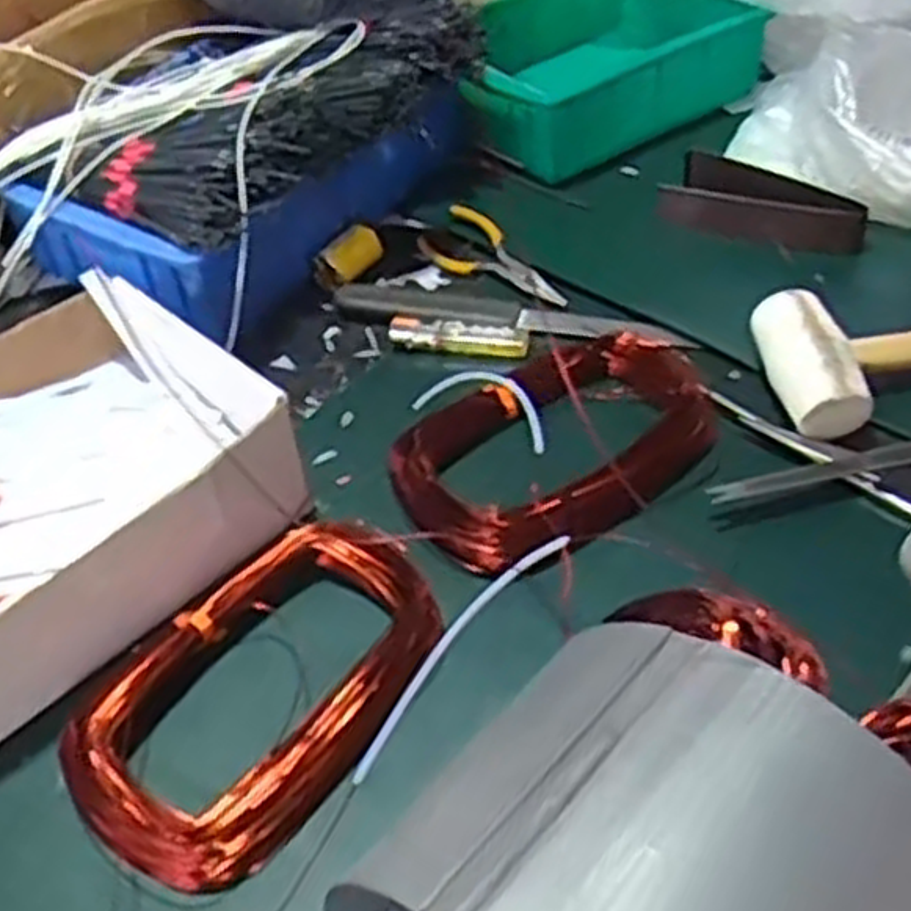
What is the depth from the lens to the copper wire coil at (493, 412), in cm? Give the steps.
Edge pixels: (412, 526), (698, 375)
Real size across the view ≈ 17.6 cm
Size in the image = √((698 - 412)² + (526 - 375)²) = 323 px
Focal length ≈ 1120 px
Depth = focal length · real size / size in the image = 1120 · 17.6 / 323 = 61.0 cm
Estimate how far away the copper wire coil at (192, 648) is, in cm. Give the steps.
Edge pixels: (403, 547), (110, 852)
Real size across the view ≈ 19.3 cm
Size in the image = √((403 - 110)² + (852 - 547)²) = 423 px
Depth = focal length · real size / size in the image = 1120 · 19.3 / 423 = 51.1 cm
